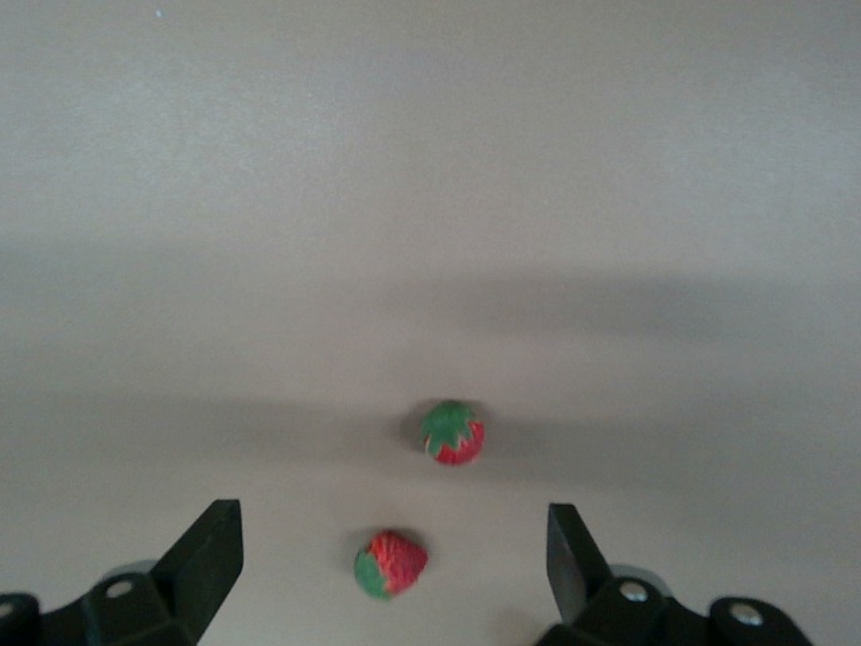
1. How far off are the gripper fingertips from the strawberry seen at (452, 431) (meters)?
0.086 metres
